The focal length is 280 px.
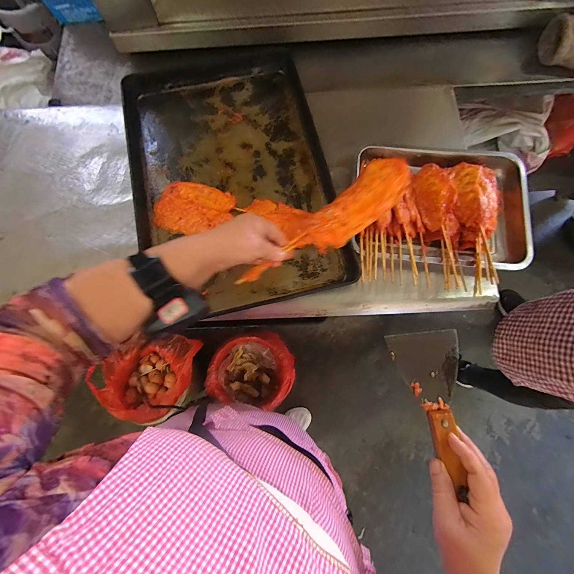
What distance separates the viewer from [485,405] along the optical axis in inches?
44.75

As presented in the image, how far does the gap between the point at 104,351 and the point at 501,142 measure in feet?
4.847

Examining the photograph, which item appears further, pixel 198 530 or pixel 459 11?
pixel 459 11

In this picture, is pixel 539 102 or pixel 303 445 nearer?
pixel 303 445

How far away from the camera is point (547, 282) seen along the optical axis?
121.6 centimetres

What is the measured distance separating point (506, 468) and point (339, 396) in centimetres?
71.8

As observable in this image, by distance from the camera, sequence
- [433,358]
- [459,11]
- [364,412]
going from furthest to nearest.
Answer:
[364,412], [459,11], [433,358]

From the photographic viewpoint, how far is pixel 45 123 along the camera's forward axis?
0.698 meters

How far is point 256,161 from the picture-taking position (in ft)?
2.138

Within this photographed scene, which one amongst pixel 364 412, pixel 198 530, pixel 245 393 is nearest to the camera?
pixel 198 530

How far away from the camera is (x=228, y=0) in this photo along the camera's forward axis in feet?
2.255

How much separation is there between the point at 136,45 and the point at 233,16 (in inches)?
10.68

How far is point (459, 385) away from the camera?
1182mm

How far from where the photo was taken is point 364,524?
105.6 centimetres

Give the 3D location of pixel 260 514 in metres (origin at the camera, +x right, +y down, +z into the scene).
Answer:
(-0.020, 0.173, 0.216)

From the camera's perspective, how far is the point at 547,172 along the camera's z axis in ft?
4.600

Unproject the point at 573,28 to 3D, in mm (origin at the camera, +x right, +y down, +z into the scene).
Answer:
(668, -602, 663)

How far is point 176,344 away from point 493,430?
130.0 cm

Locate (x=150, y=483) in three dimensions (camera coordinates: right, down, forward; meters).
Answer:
(-0.097, 0.140, 0.202)

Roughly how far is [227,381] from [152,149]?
0.767m

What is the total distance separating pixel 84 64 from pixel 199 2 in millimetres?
375

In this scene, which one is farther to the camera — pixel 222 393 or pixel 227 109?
pixel 222 393

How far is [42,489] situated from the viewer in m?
0.171
